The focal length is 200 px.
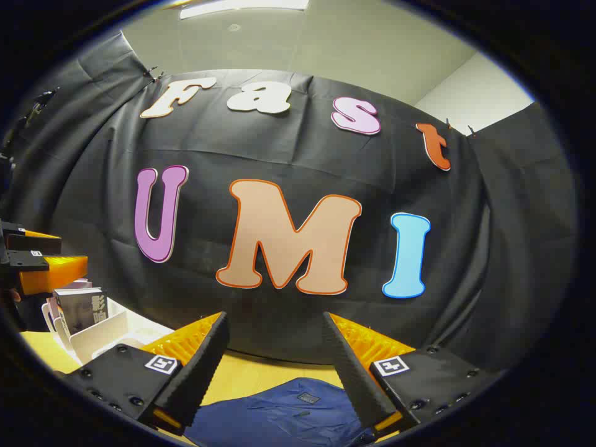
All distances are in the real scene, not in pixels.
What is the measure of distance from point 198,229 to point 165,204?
0.14m

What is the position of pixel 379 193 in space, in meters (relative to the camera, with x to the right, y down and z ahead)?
(0.235, -0.099, 0.538)

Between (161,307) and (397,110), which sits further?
(397,110)

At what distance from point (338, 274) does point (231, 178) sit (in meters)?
0.41

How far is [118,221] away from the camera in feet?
1.54

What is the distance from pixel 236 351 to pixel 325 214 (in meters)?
0.57

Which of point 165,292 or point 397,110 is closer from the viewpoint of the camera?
point 165,292

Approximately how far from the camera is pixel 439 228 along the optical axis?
0.55 meters

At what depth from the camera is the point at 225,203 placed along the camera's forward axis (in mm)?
506

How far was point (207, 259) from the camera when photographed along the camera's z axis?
494mm

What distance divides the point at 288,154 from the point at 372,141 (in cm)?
27.7

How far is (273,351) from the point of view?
1.654ft

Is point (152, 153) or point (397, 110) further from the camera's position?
point (397, 110)

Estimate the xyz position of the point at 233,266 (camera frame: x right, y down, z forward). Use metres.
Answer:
(-0.170, 0.129, 0.495)

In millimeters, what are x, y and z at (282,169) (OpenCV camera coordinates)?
(-41, -168, 523)

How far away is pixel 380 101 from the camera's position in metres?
0.59

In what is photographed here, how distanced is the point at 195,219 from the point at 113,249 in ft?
1.22

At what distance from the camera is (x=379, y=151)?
55.3cm

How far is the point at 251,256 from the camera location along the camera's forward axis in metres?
0.50

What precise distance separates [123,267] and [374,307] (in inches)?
32.62

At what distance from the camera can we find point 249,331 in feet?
1.64
